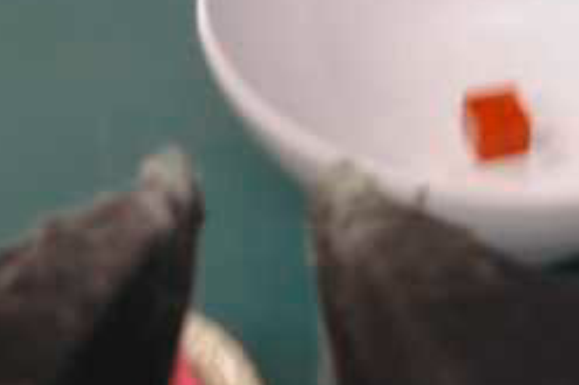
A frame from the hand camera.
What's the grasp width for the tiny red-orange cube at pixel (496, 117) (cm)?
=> 1.6
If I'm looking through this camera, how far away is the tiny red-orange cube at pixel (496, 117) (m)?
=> 0.400
